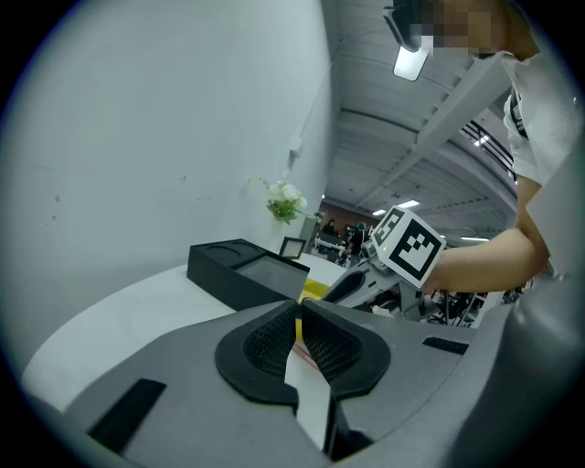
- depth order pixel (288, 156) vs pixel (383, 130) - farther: Pixel (383, 130)
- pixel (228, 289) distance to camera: 0.241 m
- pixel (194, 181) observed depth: 0.279 m
